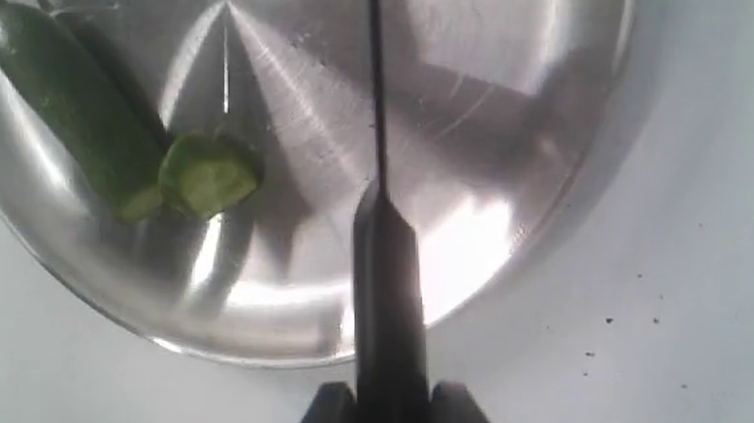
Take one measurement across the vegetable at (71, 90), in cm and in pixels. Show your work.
Real size ≈ 2.7 cm
Opposite edges: (38, 116), (99, 69)
Apparent size = √((99 − 38)² + (116 − 69)²) = 77 px
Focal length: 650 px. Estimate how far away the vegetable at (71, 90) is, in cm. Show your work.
Distance from the camera = focal length × real size ÷ apparent size = 650 × 2.7 ÷ 77 = 22.8 cm
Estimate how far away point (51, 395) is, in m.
0.305
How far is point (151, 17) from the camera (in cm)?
23.4
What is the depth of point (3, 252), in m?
0.291
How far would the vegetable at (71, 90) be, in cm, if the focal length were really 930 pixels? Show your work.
Distance from the camera = focal length × real size ÷ apparent size = 930 × 2.7 ÷ 77 = 32.6 cm
